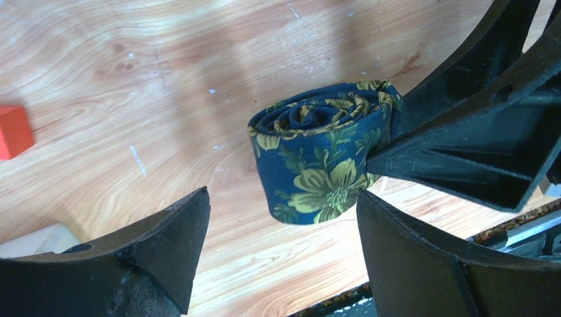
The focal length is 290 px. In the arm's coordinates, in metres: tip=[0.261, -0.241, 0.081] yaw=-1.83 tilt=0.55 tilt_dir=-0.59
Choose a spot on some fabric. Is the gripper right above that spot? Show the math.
Fabric: pixel (316, 132)
Where the gripper would land: (279, 186)
Error right in the picture ≈ 0.019 m
Error up in the picture ≈ 0.031 m
Picture right, in the arm's axes = (cos(yaw), sin(yaw)) = (cos(-1.83), sin(-1.83)) = (-0.256, -0.967)
Picture up, in the arm's axes = (-sin(yaw), cos(yaw)) = (0.967, -0.256)
Move = error right × picture right + error up × picture up = 0.019 × (-0.256, -0.967) + 0.031 × (0.967, -0.256) = (0.025, -0.026) m
New position = tip + move = (0.261, -0.241) + (0.025, -0.026) = (0.286, -0.267) m
Distance to move = √(0.025² + (-0.026)²) = 0.036 m
Lined up (within 0.02 m)? 0.036 ≥ 0.02, so no
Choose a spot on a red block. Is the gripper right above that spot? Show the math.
Red block: pixel (16, 137)
Where the gripper would land: (279, 186)
Error right in the picture ≈ -0.146 m
Error up in the picture ≈ 0.021 m
Picture right, in the arm's axes = (cos(yaw), sin(yaw)) = (cos(-1.83), sin(-1.83)) = (-0.256, -0.967)
Picture up, in the arm's axes = (-sin(yaw), cos(yaw)) = (0.967, -0.256)
Move = error right × picture right + error up × picture up = -0.146 × (-0.256, -0.967) + 0.021 × (0.967, -0.256) = (0.058, 0.136) m
New position = tip + move = (0.261, -0.241) + (0.058, 0.136) = (0.319, -0.105) m
Distance to move = √(0.058² + 0.136²) = 0.148 m
Lined up (within 0.02 m)? 0.148 ≥ 0.02, so no
